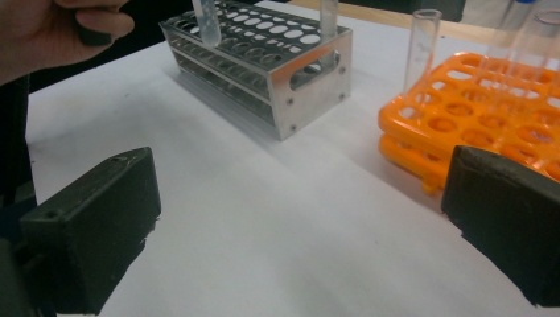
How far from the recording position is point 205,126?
318 mm

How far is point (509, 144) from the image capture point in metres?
0.171

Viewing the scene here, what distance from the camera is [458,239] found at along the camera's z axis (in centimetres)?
18.5

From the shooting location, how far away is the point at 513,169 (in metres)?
0.067

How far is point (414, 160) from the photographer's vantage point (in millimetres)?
209

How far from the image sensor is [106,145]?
1.051 ft

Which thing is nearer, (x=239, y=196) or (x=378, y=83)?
(x=239, y=196)

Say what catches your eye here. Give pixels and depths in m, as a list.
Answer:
- metal rack (291, 85): 0.259 m
- orange rack (461, 119): 0.192 m

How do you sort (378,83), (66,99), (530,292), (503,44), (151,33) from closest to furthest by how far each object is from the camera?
1. (530,292)
2. (503,44)
3. (378,83)
4. (66,99)
5. (151,33)

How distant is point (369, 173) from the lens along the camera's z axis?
235 millimetres

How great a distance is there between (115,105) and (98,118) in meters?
0.030

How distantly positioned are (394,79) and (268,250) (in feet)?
0.802

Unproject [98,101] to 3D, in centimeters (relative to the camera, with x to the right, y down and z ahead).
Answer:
(-25.4, -8.0, 40.0)

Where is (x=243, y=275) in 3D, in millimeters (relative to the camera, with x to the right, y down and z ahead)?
(-24, 78, 190)

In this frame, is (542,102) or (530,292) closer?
(530,292)

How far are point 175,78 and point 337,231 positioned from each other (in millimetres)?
331

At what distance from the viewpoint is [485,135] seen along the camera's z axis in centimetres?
18.0

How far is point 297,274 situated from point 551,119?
0.191 m
